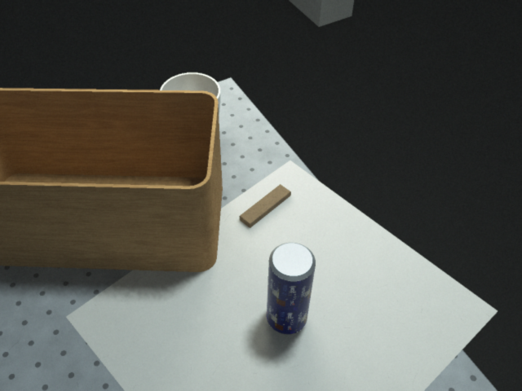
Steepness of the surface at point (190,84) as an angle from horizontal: 87 degrees
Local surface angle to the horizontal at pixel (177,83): 88 degrees
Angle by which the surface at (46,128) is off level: 90 degrees
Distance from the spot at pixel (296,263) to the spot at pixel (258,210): 220 millimetres
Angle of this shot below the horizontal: 49 degrees
